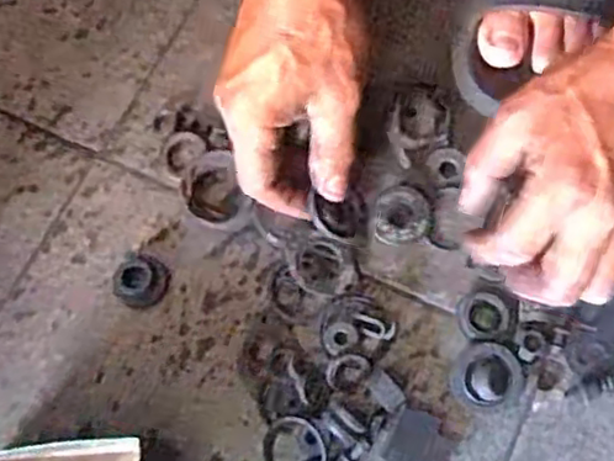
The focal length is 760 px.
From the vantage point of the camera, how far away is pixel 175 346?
44.1 cm

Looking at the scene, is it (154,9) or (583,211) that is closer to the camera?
(583,211)

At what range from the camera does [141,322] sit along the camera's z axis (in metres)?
0.448

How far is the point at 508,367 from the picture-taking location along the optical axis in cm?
40.4

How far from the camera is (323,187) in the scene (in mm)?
411

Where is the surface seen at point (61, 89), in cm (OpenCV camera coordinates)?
(-15.3, -8.9, 49.8)

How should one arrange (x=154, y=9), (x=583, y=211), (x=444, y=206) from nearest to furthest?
1. (x=583, y=211)
2. (x=444, y=206)
3. (x=154, y=9)

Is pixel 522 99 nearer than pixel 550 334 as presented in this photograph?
Yes

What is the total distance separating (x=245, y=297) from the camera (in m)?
0.445

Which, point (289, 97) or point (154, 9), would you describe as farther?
point (154, 9)

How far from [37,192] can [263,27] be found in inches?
7.50

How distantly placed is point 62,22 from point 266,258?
21.1 centimetres

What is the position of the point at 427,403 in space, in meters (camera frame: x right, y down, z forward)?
(0.067, 0.096, 0.415)

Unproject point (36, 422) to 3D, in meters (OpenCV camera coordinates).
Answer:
(-0.146, 0.105, 0.438)

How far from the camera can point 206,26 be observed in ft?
1.645

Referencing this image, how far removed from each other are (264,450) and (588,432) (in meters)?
0.176

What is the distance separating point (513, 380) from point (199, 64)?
277mm

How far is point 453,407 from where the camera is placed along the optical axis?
409mm

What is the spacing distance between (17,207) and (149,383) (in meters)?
0.138

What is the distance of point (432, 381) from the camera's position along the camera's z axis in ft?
1.372

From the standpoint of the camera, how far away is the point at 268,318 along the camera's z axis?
438 mm

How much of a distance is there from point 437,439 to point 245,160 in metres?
0.181

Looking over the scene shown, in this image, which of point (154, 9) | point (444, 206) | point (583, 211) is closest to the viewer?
point (583, 211)
